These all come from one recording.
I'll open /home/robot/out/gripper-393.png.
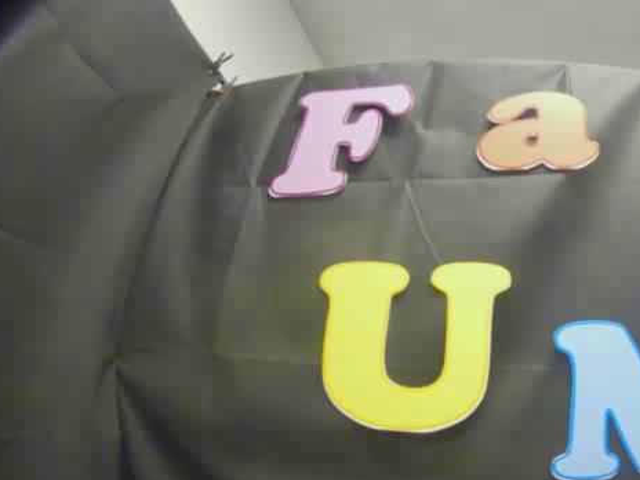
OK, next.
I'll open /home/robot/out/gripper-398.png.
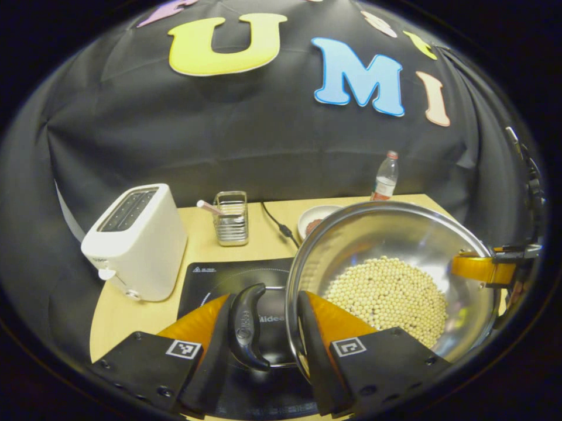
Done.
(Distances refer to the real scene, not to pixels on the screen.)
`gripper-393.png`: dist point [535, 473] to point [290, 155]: 0.972 meters
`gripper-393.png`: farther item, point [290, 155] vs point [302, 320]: point [290, 155]
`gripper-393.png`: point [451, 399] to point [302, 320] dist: 0.335 meters
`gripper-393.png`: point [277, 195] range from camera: 1.058 meters
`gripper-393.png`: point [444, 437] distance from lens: 0.658 meters
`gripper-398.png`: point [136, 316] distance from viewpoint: 0.232 meters
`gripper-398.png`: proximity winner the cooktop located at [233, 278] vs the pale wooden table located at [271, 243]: the cooktop
